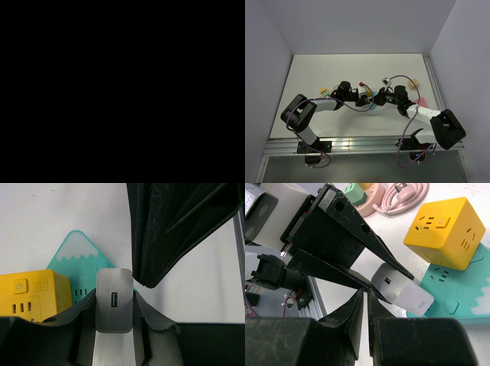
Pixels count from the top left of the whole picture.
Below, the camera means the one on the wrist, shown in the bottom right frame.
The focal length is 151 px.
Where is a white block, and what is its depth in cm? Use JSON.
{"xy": [406, 291], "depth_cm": 15.0}
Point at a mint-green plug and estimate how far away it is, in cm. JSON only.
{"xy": [356, 193], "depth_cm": 35.2}
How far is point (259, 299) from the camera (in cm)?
76.1
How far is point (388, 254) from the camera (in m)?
0.159
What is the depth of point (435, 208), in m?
0.172
